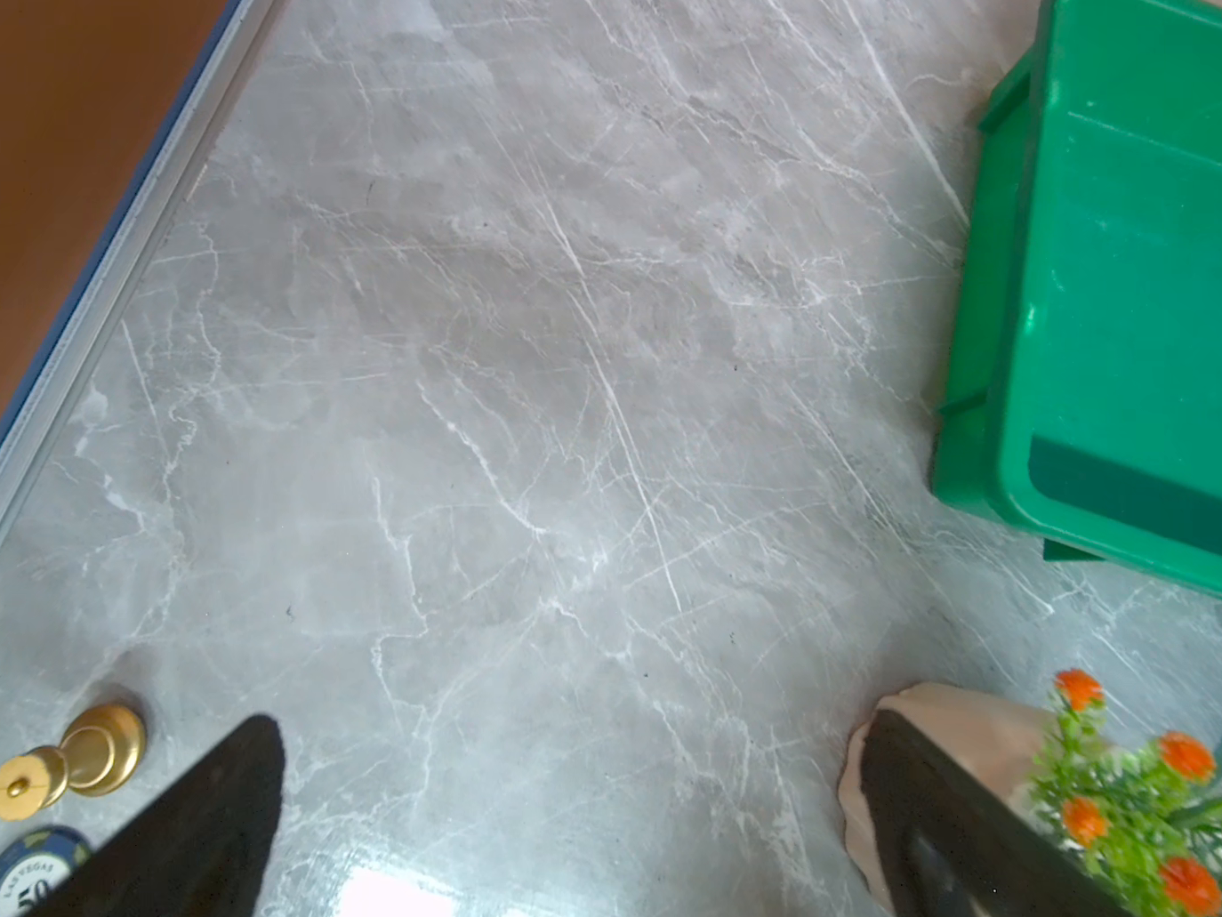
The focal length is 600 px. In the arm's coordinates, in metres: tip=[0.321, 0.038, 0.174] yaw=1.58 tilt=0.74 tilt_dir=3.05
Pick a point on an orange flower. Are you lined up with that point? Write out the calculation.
Orange flower: at (1191, 885)
Where the gripper would land if lowered straight down: (543, 645)
Offset right in the image: about 0.118 m
Offset up in the image: about -0.029 m
Image right, in the arm's axes = (cos(yaw), sin(yaw)) = (cos(1.58), sin(1.58)) = (-0.009, 1.000)
Image up, in the arm's axes = (-sin(yaw), cos(yaw)) = (-1.000, -0.009)
Move = offset right * image right + offset up * image up = 0.118 * (-0.009, 1.000) + (-0.029) * (-1.000, -0.009) = (0.028, 0.118) m
New position = tip + move = (0.321, 0.038) + (0.028, 0.118) = (0.349, 0.156) m
Length of the move = sqrt(0.028^2 + 0.118^2) = 0.121 m
Lined up (within 0.02 m)? 0.121 >= 0.02, so no
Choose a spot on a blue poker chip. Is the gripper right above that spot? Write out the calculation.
Blue poker chip: at (40, 858)
Where the gripper would land if lowered straight down: (543, 645)
Offset right in the image: about -0.182 m
Offset up in the image: about -0.066 m
Image right, in the arm's axes = (cos(yaw), sin(yaw)) = (cos(1.58), sin(1.58)) = (-0.009, 1.000)
Image up, in the arm's axes = (-sin(yaw), cos(yaw)) = (-1.000, -0.009)
Move = offset right * image right + offset up * image up = -0.182 * (-0.009, 1.000) + (-0.066) * (-1.000, -0.009) = (0.068, -0.181) m
New position = tip + move = (0.321, 0.038) + (0.068, -0.181) = (0.389, -0.143) m
Length of the move = sqrt(0.068^2 + (-0.181)^2) = 0.193 m
Lined up (within 0.02 m)? 0.193 >= 0.02, so no
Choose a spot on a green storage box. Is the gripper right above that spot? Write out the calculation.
Green storage box: at (1196, 391)
Where the gripper would land if lowered straight down: (543, 645)
Offset right in the image: about 0.319 m
Offset up in the image: about 0.106 m
Image right, in the arm's axes = (cos(yaw), sin(yaw)) = (cos(1.58), sin(1.58)) = (-0.009, 1.000)
Image up, in the arm's axes = (-sin(yaw), cos(yaw)) = (-1.000, -0.009)
Move = offset right * image right + offset up * image up = 0.319 * (-0.009, 1.000) + 0.106 * (-1.000, -0.009) = (-0.109, 0.318) m
New position = tip + move = (0.321, 0.038) + (-0.109, 0.318) = (0.212, 0.356) m
Length of the move = sqrt((-0.109)^2 + 0.318^2) = 0.336 m
Lined up (within 0.02 m)? 0.336 >= 0.02, so no
